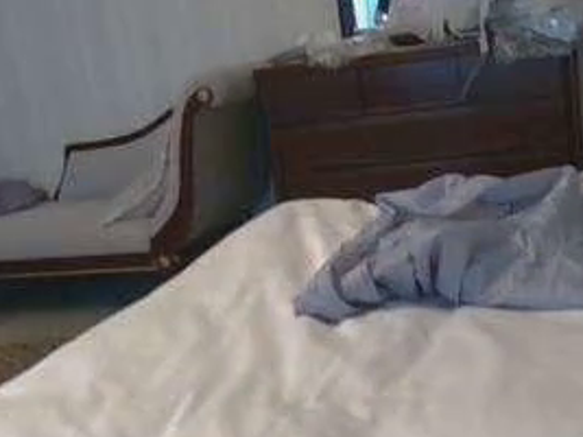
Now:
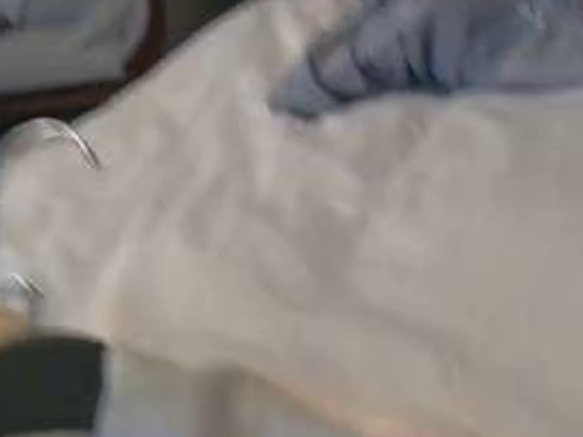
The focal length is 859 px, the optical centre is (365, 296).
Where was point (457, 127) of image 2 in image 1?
[457, 341]
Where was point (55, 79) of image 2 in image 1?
[85, 251]
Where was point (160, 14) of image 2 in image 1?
[189, 198]
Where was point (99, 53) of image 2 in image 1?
[128, 230]
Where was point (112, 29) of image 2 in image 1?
[143, 209]
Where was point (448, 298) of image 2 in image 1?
out of view
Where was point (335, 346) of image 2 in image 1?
out of view
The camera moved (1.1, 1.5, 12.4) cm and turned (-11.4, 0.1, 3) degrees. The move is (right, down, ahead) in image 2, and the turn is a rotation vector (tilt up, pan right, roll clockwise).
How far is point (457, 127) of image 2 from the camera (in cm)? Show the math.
Match in image 1: (457, 341)
Lens distortion: small
Without the rotation = (457, 341) rotated by (11.4, -0.1, -3) degrees = (454, 164)
Disparity in y = 164 - 127 = 37 px
Pixels from centre = 164 - 296 = -132 px
Depth = (focal length * move down - pixels from centre * move ahead) / disparity = (859 * 1.5 - (-132) * 12.4) / 37 = (1288.5 - (-1636.8)) / 37 = 2925.3 / 37 = 79.1 cm
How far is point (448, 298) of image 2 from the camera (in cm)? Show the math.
Match in image 1: out of view, so can't triangulate
Depth ~ 52.5 cm
